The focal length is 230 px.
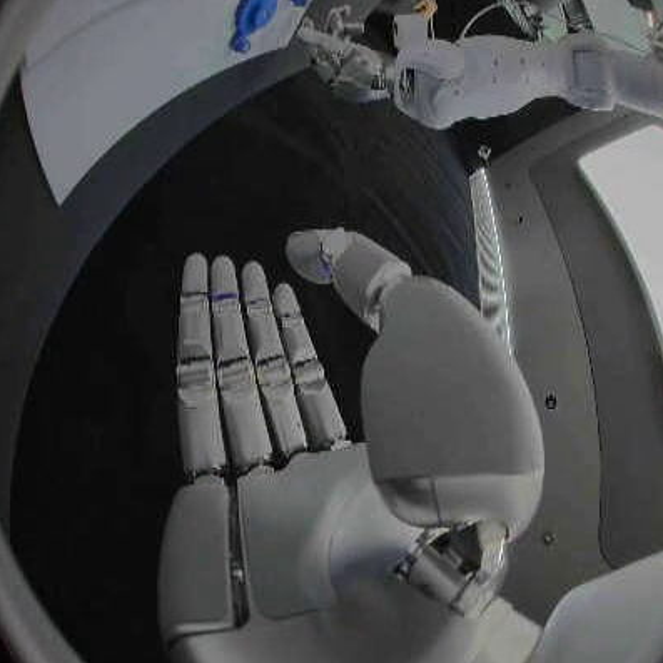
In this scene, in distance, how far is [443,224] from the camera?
4.434 ft

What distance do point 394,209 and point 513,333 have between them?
1.125 metres

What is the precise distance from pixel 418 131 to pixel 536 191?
1.244m

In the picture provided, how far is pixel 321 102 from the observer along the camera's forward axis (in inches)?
33.88

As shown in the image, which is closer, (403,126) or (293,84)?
(293,84)

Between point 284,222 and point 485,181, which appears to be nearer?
point 284,222

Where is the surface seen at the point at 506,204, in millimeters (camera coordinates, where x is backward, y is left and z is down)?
(-1650, -1725, -1001)

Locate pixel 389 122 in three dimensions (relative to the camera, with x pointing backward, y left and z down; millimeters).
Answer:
(-1210, -372, -1119)

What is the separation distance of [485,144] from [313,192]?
2702 millimetres

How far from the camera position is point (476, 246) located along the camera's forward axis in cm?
172.1

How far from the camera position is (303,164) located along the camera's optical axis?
2.434 ft

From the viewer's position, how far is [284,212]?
67.2cm

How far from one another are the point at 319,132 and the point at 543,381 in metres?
1.669

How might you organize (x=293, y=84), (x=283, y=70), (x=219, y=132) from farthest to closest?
(x=293, y=84) > (x=219, y=132) > (x=283, y=70)

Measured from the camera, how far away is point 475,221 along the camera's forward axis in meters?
1.854

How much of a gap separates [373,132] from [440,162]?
932mm

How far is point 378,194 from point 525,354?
1268 mm

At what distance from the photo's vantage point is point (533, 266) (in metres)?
1.260

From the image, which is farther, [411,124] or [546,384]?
[411,124]

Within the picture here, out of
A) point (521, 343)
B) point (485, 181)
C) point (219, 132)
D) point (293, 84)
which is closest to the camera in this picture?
point (219, 132)

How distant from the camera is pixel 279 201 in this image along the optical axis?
2.185ft

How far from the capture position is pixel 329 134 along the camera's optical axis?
0.855m

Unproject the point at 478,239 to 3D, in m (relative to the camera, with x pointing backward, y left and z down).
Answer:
(-1.737, -1.364, -0.682)
